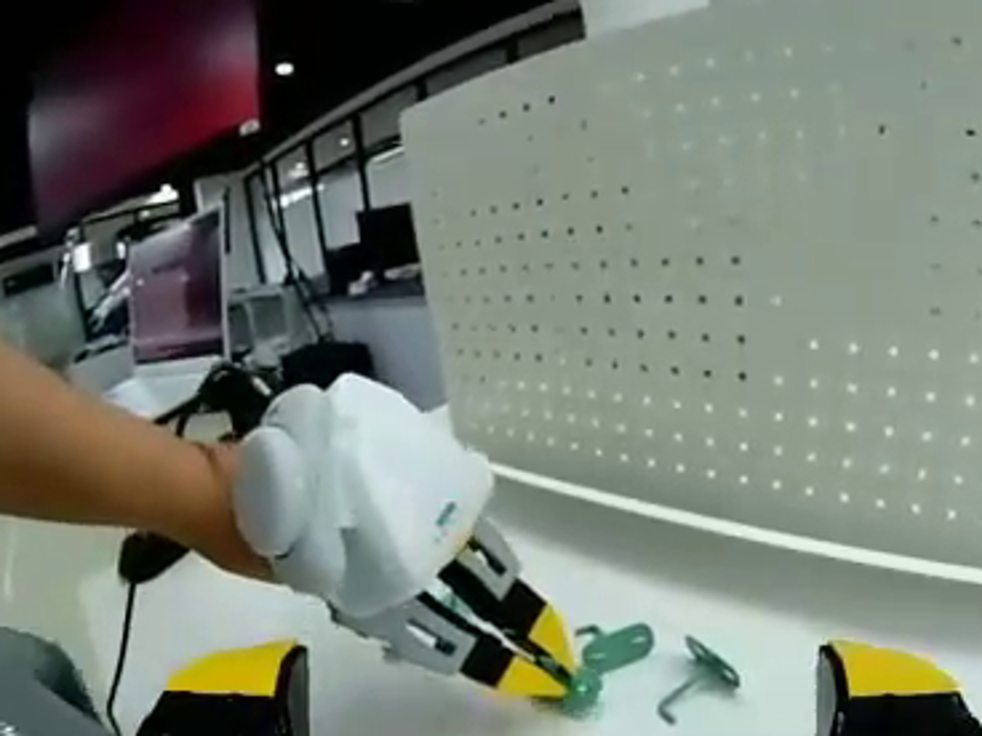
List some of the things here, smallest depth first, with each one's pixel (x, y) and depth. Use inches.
green plastic hook: [583, 697], 10.4 in
green plastic hook: [708, 668], 11.1 in
green plastic hook: [604, 652], 11.5 in
computer monitor: [177, 294], 29.1 in
computer monitor: [345, 265], 110.0 in
computer monitor: [388, 233], 111.7 in

